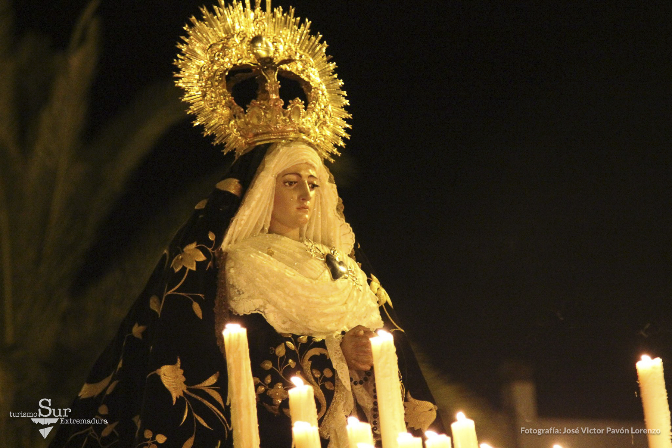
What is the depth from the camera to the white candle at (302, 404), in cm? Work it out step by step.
Edge pixels: (298, 376), (302, 421)
True size across the view ~ 7.6 cm
Size in pixels = sqrt((302 - 298)**2 + (421 - 376)**2) = 45 px
Focal length ~ 3960 px
Distance = focal length * true size / size in pixels = 3960 * 7.6 / 45 = 668.8 cm
